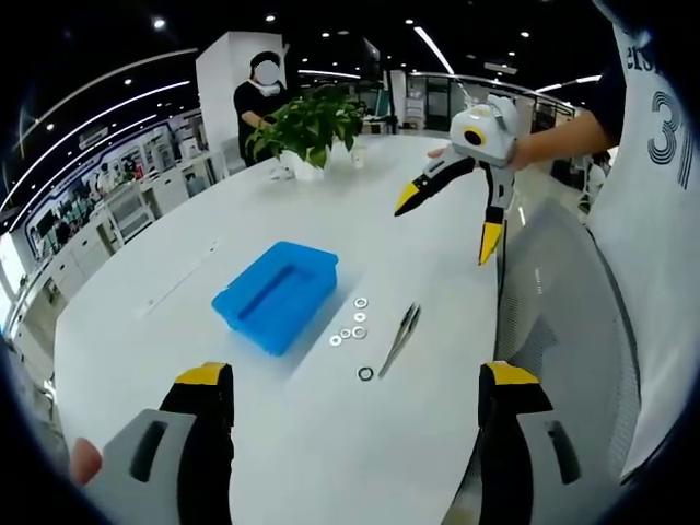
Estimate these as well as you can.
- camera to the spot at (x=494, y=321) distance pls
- Close to 0.282 m.
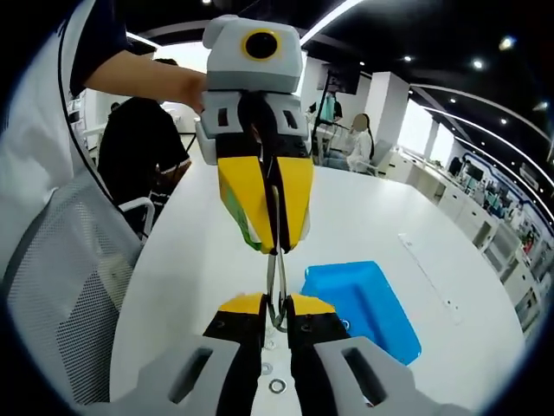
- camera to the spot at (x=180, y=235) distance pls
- Close to 0.293 m.
